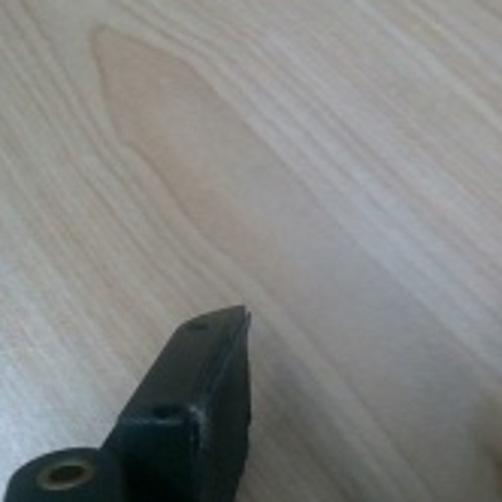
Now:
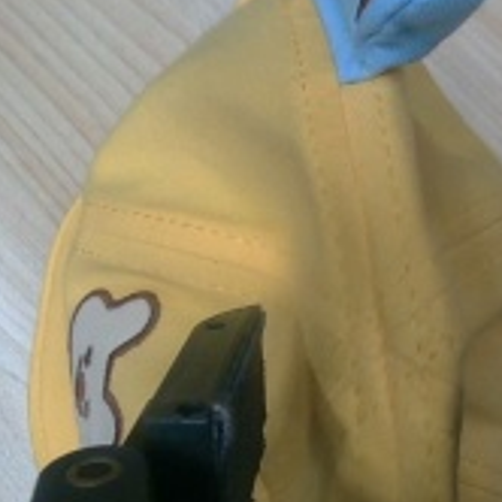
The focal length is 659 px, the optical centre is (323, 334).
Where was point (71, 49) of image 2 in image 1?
out of view
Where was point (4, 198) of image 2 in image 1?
out of view
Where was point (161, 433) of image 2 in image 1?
on the gripper
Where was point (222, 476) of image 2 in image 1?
on the gripper
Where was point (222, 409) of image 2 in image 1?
on the gripper
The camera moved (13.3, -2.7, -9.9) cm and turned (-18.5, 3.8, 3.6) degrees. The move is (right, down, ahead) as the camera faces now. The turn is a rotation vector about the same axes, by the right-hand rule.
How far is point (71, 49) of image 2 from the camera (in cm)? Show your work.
In image 1: out of view, so can't triangulate
Depth by eye ≈ 22.4 cm
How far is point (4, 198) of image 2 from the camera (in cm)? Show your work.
In image 1: out of view, so can't triangulate
Depth by eye ≈ 21.9 cm
